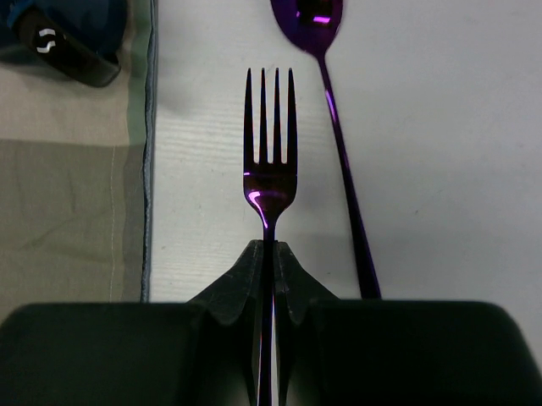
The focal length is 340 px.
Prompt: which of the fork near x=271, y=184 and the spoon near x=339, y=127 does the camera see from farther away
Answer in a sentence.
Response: The spoon, it's more distant.

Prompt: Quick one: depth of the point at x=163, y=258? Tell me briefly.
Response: Roughly 0.209 metres from the viewpoint.

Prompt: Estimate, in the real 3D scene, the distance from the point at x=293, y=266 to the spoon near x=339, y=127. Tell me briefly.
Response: Roughly 0.110 metres in a straight line.

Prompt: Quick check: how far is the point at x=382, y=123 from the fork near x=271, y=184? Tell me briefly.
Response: Best guess: 0.092 metres.

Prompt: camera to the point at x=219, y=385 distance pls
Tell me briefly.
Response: 0.059 metres, roughly.

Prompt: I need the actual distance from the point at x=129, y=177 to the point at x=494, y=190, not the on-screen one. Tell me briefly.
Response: Estimated: 0.215 metres.

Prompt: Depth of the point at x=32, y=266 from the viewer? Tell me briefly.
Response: 0.212 metres or so.

